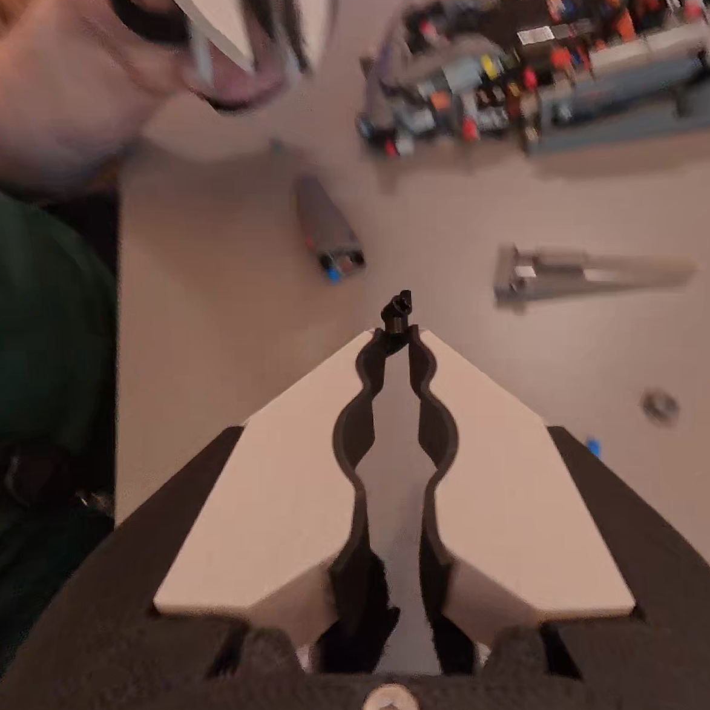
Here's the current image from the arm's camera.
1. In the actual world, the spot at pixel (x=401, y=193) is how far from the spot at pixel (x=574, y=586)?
Approximately 257 millimeters
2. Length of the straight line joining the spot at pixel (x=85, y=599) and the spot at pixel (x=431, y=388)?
Approximately 69 millimeters
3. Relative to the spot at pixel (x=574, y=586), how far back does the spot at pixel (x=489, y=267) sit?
Approximately 180 millimeters
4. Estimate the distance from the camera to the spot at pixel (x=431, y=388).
Approximately 104 millimeters
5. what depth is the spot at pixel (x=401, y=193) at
Approximately 287 millimeters
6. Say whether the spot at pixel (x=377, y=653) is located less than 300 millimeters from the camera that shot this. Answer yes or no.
Yes
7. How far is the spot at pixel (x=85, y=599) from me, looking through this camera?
Approximately 66 millimeters
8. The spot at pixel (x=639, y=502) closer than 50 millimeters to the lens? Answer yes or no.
No
